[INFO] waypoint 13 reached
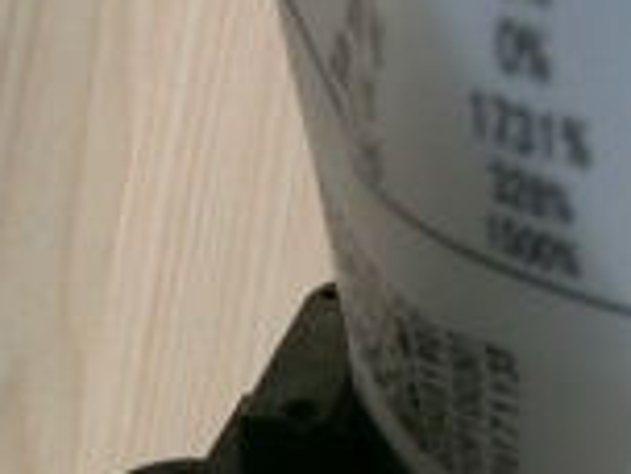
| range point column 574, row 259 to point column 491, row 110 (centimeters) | 1.0 |
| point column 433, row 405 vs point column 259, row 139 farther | point column 259, row 139 |
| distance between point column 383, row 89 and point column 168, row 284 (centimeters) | 22.0 |
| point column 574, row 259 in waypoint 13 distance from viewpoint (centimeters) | 5.0 |
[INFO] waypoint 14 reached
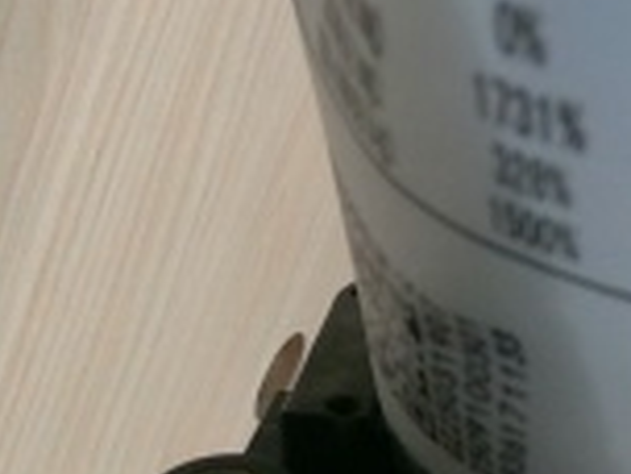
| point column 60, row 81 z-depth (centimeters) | 23.8 |
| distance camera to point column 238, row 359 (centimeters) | 41.2 |
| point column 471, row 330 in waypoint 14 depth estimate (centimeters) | 5.9 |
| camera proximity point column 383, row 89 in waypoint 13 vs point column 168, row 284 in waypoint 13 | point column 383, row 89 in waypoint 13 |
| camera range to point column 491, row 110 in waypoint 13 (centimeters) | 4.9 |
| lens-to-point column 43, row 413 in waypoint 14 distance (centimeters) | 28.9 |
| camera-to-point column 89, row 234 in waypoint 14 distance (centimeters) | 27.5 |
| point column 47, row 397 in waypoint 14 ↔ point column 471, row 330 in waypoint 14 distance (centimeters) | 24.8 |
